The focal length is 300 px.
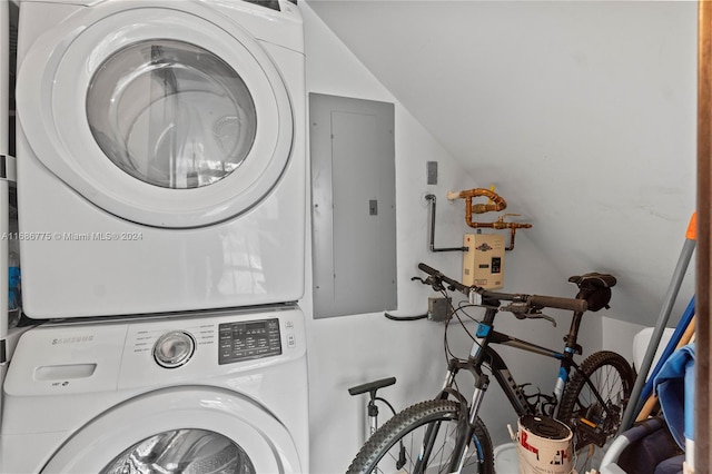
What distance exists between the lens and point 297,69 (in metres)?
0.86

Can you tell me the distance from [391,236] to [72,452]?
1.18 metres

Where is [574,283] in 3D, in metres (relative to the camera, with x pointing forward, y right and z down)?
(1.70, 1.23, 0.26)

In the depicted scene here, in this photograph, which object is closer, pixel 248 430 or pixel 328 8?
pixel 248 430

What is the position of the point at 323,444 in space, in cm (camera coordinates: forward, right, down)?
(131, -14, 90)

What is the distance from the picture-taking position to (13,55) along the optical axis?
2.41 feet

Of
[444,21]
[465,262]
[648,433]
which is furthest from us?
[465,262]

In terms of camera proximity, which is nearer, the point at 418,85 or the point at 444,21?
the point at 444,21

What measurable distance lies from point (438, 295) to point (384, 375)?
1.53 feet

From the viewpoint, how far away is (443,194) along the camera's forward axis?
5.06ft

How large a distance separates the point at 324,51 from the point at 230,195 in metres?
0.92

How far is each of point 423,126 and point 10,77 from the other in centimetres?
140

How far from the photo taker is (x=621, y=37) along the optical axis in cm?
76

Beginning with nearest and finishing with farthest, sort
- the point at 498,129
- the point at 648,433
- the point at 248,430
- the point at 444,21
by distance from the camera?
the point at 248,430 < the point at 648,433 < the point at 444,21 < the point at 498,129

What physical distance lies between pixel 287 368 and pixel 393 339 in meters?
0.80

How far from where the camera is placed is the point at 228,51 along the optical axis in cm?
77

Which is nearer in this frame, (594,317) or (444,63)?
(444,63)

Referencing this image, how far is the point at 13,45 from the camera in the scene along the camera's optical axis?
2.44 feet

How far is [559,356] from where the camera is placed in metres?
1.41

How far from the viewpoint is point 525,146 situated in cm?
123

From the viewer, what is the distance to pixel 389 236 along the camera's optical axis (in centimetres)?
142

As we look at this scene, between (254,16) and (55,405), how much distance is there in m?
1.02

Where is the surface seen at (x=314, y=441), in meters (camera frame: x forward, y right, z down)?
(1.30, -0.18, 0.88)
